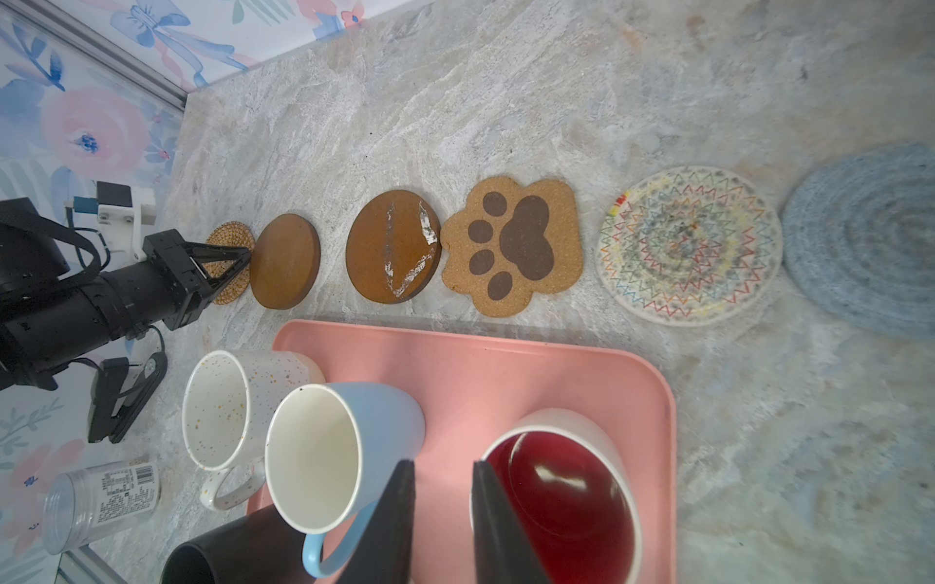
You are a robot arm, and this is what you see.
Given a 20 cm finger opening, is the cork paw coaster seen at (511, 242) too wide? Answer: No
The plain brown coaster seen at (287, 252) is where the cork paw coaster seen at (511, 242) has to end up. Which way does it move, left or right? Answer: Left
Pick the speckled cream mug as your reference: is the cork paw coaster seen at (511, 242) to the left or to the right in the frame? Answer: Right
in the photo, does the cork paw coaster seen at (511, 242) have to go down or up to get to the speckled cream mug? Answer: Down
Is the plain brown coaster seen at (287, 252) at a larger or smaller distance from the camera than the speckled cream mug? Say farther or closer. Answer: Farther
